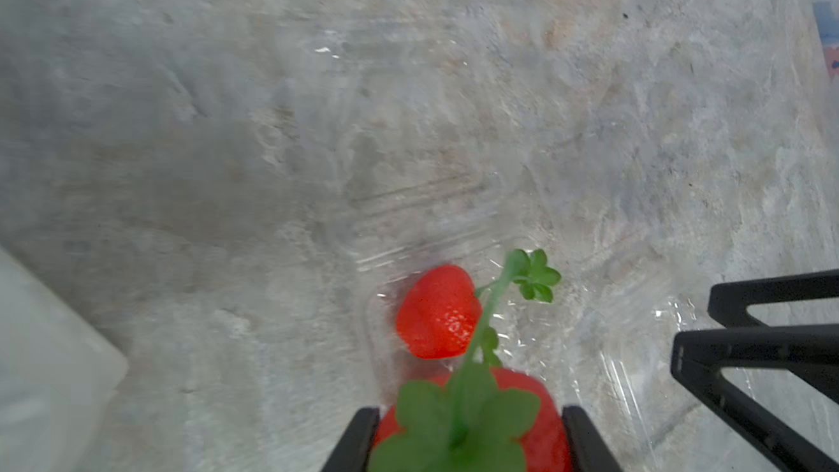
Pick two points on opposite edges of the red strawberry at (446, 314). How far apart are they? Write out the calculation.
Real size ≈ 3.4 cm
Edge pixels: (405, 297), (474, 327)
Size in pixels = √((474 − 405)² + (327 − 297)²) = 75 px
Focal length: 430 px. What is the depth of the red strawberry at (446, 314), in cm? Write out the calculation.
Depth = focal length × real size ÷ size in pixels = 430 × 3.4 ÷ 75 = 19.5 cm
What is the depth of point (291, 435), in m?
0.18
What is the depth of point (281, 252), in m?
0.19
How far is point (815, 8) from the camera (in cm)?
50.2
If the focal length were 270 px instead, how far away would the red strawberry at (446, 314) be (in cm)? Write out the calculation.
Depth = focal length × real size ÷ size in pixels = 270 × 3.4 ÷ 75 = 12.2 cm
